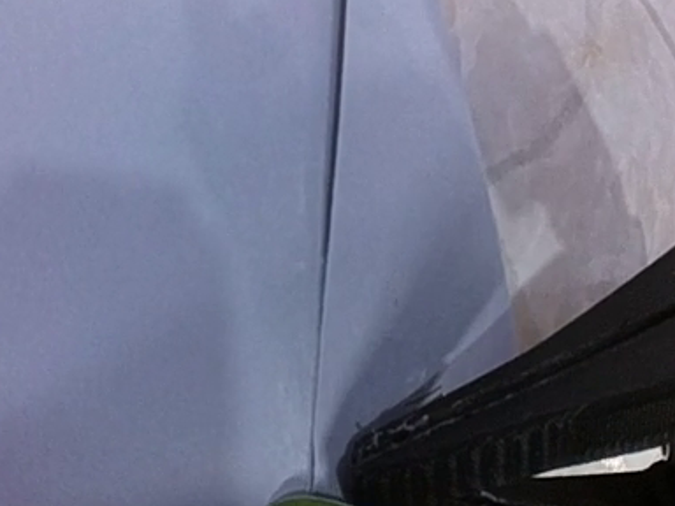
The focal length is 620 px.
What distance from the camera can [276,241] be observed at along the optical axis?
9.4 cm

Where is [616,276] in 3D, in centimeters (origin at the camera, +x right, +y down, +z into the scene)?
(7.5, 0.6, 15.6)

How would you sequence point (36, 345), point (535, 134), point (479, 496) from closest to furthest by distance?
point (36, 345) < point (479, 496) < point (535, 134)

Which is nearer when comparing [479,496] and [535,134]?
[479,496]

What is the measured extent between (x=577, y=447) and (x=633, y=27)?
0.494 feet

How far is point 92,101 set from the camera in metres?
0.079

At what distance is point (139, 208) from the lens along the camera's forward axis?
8.2cm

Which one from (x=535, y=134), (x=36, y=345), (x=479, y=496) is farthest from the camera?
(x=535, y=134)

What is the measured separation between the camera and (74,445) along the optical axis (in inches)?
2.96

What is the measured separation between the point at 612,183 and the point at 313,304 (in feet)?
0.334

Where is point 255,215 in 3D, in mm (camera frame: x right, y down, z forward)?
(-12, -6, 92)

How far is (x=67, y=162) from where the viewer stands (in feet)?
0.251

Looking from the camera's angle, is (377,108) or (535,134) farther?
(535,134)

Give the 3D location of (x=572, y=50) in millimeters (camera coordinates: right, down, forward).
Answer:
(62, -53, 150)

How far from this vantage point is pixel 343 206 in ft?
0.335

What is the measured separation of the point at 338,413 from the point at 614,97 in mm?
122

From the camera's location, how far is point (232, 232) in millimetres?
90

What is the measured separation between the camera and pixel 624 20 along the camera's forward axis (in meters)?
0.171

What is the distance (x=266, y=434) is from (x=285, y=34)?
6.4 centimetres

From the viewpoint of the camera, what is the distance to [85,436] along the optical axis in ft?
0.250

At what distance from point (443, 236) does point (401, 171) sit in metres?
0.016

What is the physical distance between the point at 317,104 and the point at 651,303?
0.061 meters
